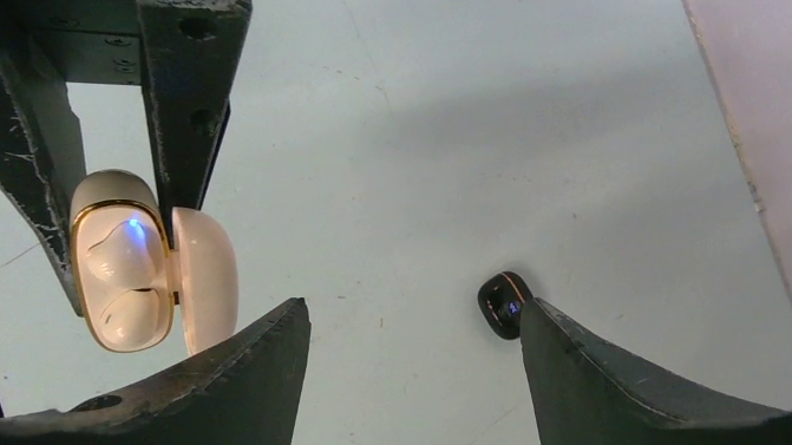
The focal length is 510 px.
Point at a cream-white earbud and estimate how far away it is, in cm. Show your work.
Location: (122, 262)
Endpoints: (108, 233), (150, 283)
Apparent span = √((150 - 108)² + (283 - 233)²) = 65 px
Real span ≈ 1.6 cm
Depth = focal length × real span / apparent span = 510 × 1.6 / 65 = 12.6 cm
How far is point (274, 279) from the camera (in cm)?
37.1
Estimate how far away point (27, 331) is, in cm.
31.3
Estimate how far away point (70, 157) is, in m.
0.15
